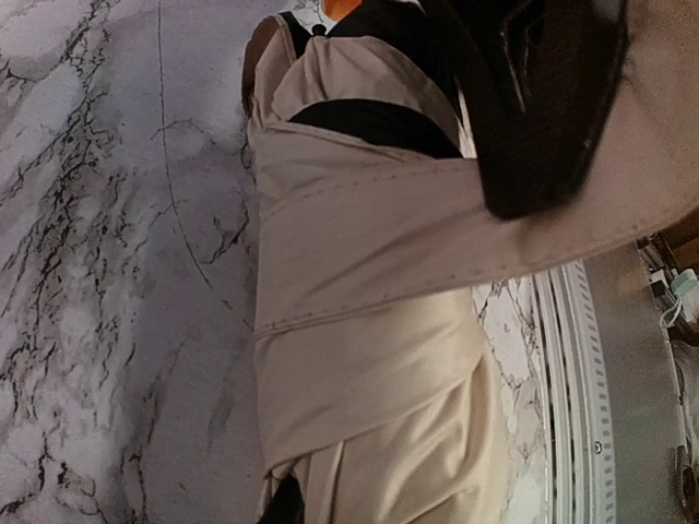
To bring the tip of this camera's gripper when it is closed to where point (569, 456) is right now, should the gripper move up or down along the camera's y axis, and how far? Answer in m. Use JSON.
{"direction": "down", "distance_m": 0.072}

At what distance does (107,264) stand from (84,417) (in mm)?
50

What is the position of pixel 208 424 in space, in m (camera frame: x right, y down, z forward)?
(-0.046, 0.048, 0.102)

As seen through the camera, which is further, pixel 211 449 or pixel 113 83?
pixel 113 83

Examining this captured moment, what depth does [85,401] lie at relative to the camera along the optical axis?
8.3 centimetres

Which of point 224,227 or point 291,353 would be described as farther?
point 224,227

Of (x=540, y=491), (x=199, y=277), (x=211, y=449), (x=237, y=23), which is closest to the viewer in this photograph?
(x=211, y=449)

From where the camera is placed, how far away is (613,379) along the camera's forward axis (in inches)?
10.79

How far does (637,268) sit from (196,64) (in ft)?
2.199

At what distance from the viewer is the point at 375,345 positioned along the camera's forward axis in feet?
0.183

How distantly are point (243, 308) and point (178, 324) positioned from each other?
0.024 metres

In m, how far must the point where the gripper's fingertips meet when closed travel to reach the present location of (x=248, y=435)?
0.038

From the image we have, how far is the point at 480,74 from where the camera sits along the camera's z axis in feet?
0.146

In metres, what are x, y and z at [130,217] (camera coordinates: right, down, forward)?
(-0.080, -0.018, 0.113)

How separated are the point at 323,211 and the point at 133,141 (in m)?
0.112

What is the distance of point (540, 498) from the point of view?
0.164 metres

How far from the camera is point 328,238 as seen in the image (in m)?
0.060

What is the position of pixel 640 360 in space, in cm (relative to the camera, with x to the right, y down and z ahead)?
(34.2, 11.0, 34.3)

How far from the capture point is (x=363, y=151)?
2.42 inches

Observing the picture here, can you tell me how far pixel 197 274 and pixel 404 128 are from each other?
0.294 feet

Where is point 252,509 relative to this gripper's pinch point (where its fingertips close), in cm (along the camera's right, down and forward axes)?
(-3.4, 2.3, 0.4)

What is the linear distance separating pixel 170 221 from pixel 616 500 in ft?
1.196

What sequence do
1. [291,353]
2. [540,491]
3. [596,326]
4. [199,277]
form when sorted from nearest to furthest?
1. [291,353]
2. [199,277]
3. [540,491]
4. [596,326]

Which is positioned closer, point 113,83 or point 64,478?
point 64,478

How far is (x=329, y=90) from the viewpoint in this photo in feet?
0.234

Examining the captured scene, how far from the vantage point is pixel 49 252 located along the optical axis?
0.300 ft

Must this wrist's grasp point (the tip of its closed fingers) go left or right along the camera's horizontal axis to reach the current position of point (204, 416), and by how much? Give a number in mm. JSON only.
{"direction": "left", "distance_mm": 48}
